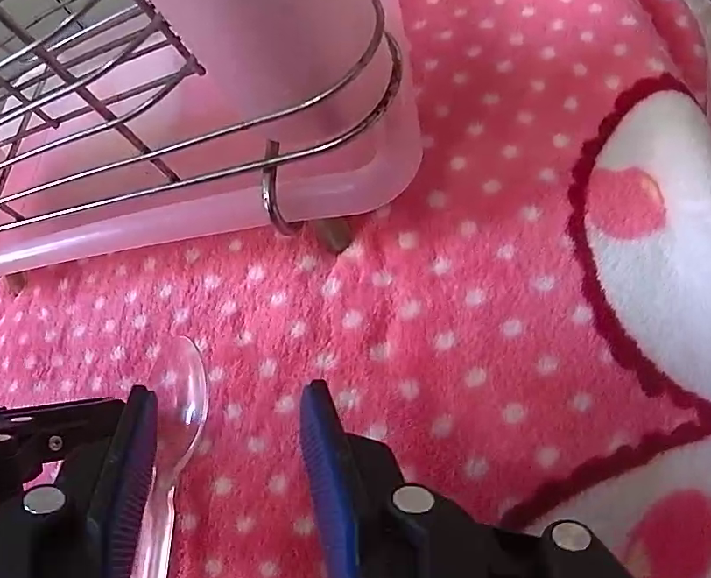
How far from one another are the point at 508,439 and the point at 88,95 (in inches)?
6.49

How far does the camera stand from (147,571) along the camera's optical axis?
164 millimetres

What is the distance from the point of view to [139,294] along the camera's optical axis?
0.225 metres

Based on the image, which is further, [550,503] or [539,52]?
[539,52]

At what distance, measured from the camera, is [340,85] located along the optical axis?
149mm

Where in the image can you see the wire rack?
(16,51)

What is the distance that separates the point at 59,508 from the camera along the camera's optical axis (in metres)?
0.068

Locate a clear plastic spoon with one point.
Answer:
(169, 471)

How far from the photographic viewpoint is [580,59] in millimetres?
195

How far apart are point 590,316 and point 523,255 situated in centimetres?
3.2

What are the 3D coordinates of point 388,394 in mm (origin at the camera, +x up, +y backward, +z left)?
(-34, -171, -11)

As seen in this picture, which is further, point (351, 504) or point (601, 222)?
point (601, 222)

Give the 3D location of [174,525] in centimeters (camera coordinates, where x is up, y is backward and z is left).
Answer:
(-8.5, -17.0, 6.0)

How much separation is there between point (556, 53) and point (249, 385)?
182mm

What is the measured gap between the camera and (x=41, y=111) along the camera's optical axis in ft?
0.774

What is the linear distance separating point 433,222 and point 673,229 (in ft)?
0.291

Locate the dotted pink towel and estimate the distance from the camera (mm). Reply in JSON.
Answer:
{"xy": [445, 296], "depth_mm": 181}

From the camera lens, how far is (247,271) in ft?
0.696

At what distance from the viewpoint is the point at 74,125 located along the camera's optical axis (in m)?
0.238

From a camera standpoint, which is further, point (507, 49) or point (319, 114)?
point (507, 49)
